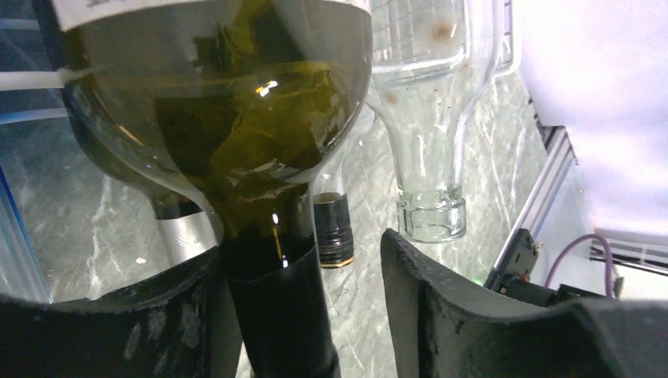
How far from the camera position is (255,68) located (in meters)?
0.07

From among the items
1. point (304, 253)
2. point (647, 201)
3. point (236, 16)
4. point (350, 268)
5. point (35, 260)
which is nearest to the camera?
point (236, 16)

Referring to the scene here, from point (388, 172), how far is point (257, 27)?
0.26m

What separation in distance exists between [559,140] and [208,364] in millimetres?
605

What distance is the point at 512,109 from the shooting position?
441 mm

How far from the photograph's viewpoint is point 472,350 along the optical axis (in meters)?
0.05

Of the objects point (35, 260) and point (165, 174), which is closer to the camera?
point (165, 174)

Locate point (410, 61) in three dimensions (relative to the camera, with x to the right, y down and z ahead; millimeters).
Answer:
(27, -46, 119)

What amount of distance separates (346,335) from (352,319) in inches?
0.60

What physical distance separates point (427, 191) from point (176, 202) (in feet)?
0.38

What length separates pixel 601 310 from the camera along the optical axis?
33 mm

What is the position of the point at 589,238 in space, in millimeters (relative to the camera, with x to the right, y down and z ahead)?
(491, 90, 643)

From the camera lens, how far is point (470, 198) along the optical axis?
0.40 meters

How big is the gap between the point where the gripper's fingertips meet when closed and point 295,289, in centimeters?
5.3

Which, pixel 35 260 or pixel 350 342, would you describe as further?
pixel 350 342

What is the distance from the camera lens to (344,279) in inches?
11.74

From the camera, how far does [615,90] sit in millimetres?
444

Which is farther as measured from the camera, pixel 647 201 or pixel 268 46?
pixel 647 201

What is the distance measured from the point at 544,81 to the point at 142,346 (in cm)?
58.4

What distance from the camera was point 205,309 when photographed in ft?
0.28

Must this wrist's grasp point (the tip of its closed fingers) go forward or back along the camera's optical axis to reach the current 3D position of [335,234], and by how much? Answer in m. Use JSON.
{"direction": "forward", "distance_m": 0.066}

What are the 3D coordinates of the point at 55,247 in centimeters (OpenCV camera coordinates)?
(-14.6, 3.0, 17.7)

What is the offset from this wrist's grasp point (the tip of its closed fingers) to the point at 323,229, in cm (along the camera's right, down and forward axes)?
(0.0, 0.7, 6.4)

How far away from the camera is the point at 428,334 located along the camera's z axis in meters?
0.07

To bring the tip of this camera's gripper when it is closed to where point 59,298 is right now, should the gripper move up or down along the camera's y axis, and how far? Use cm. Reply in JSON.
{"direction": "down", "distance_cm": 4.0}

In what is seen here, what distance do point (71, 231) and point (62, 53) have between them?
151mm

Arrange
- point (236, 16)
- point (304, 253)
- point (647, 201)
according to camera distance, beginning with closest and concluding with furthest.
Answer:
point (236, 16), point (304, 253), point (647, 201)
